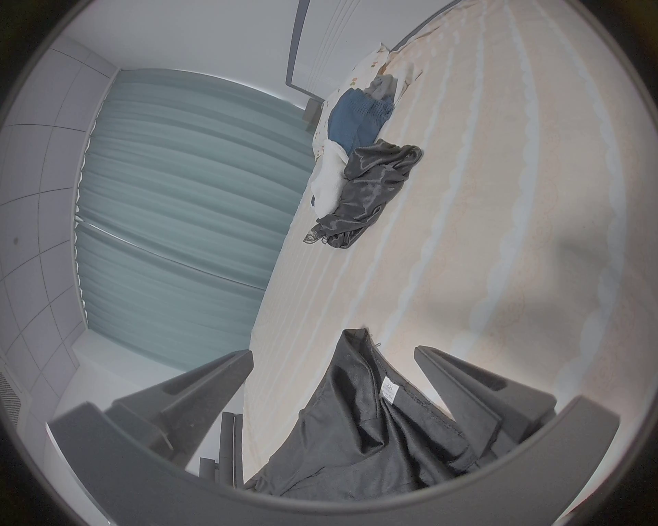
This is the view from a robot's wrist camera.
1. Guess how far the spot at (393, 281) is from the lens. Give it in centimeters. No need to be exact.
20 cm
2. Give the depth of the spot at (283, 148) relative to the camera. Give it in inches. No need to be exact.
52 in
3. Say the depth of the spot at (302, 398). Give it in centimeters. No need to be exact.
29 cm
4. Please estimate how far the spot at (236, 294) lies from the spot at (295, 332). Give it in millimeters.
1475 mm
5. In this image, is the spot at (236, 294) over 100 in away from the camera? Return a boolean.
false
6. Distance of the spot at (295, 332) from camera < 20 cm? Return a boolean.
false
